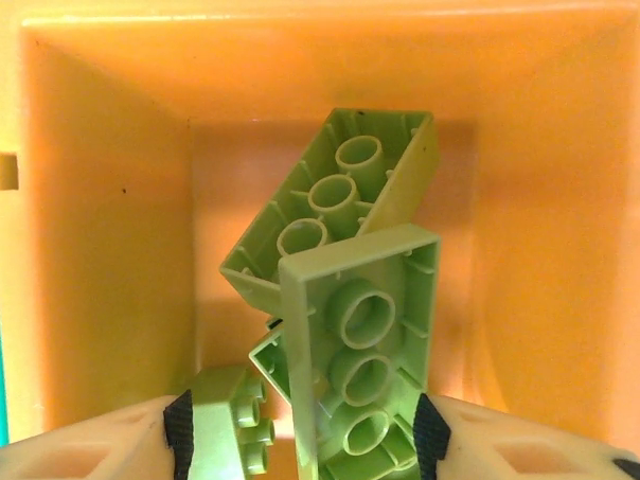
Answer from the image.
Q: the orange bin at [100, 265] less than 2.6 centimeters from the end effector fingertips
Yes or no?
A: No
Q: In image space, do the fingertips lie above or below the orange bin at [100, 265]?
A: Below
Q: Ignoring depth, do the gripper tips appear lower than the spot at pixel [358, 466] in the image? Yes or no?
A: No
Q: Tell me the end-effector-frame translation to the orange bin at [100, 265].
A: Left 4.9 centimeters, up 2.8 centimeters, forward 2.1 centimeters
